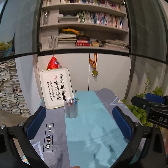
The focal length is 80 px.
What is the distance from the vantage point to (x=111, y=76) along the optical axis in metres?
0.87

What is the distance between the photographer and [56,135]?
28.3 cm

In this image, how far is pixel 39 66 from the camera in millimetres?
693

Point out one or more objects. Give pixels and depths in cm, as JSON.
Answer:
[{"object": "table", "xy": [92, 135], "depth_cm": 29.6}]

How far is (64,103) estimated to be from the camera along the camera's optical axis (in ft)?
1.22

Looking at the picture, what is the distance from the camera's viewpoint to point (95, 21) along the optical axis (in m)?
0.72

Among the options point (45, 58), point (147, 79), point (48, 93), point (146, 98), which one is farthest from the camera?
point (45, 58)

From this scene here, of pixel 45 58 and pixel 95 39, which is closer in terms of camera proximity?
pixel 45 58

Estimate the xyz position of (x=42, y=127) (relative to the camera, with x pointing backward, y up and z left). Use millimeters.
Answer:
(-310, -218, 204)

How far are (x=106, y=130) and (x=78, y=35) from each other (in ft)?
3.01

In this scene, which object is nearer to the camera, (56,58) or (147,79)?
(147,79)

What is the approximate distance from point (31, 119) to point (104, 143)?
311mm

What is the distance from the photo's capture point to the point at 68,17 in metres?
0.58

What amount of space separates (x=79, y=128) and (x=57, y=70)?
36.6 cm

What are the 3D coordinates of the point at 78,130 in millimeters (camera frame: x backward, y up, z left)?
(-322, -217, 23)

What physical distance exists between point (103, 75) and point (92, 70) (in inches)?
5.74

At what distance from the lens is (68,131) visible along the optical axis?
31.6 cm

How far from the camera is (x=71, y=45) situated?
731mm
